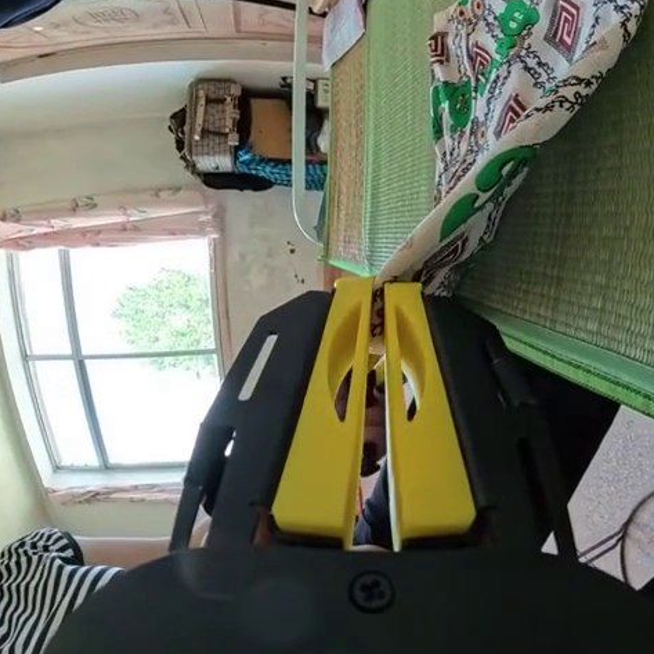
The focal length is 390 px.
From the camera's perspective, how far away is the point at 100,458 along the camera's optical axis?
368.4 cm

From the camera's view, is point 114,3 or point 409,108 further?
point 114,3

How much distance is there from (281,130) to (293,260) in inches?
48.18

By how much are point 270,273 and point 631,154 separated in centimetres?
327.5

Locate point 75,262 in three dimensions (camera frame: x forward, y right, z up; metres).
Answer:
(3.007, -2.229, 0.517)

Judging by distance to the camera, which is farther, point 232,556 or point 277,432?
point 277,432

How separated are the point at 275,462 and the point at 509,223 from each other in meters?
0.298

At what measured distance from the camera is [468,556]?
0.162 feet

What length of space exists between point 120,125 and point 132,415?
2655 mm

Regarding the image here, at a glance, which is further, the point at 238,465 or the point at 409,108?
the point at 409,108

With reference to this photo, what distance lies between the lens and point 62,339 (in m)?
3.263

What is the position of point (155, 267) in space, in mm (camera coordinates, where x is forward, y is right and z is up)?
(3169, -1495, 485)

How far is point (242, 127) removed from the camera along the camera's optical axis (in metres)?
2.298

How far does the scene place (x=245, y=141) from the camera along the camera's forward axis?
7.649ft

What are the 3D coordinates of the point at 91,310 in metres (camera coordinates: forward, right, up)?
(3.186, -2.138, 0.110)

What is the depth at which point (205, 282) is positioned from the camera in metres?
3.300

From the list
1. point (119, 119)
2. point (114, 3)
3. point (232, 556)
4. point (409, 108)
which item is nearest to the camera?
point (232, 556)

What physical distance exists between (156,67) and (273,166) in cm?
99.4

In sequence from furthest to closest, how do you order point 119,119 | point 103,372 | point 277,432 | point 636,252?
point 103,372 → point 119,119 → point 636,252 → point 277,432

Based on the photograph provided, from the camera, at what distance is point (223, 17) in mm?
1466

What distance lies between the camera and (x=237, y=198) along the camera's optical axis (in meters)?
3.064

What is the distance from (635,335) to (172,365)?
3.727 metres

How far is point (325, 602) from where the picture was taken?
1.84 inches
